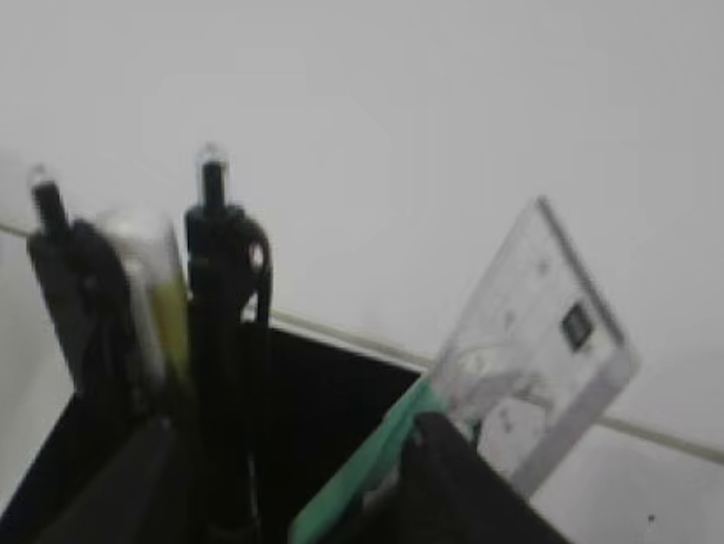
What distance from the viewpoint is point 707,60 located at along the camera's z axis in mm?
399

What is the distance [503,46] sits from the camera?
15.79 inches

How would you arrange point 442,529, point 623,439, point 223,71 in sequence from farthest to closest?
point 223,71 > point 623,439 > point 442,529

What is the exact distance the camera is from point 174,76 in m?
0.376

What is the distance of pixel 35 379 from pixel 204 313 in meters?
0.144

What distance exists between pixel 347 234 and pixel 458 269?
0.140ft

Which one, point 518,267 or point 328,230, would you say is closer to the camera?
point 518,267

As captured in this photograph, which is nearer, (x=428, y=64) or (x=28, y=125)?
(x=28, y=125)

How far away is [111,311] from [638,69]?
0.314 meters

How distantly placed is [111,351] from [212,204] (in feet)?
0.106

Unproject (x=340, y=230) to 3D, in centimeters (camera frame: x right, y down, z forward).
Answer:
(-0.8, -1.6, 32.3)

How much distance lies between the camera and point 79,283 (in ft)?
0.460

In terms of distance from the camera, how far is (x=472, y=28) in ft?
1.342

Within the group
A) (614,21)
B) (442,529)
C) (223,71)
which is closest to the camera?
(442,529)

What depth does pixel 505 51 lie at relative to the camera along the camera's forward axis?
39.8cm

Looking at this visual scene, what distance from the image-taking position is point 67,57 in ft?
1.253

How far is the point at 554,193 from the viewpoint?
13.41 inches

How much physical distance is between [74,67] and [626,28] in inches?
10.03

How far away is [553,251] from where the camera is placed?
0.115 m

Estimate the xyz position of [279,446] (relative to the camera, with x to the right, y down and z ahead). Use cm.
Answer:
(-1.7, 3.6, 17.8)

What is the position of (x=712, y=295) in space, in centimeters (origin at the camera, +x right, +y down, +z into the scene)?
(12.1, 0.8, 31.2)

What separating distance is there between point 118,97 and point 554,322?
29.5 cm

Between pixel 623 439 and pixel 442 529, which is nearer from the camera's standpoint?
pixel 442 529
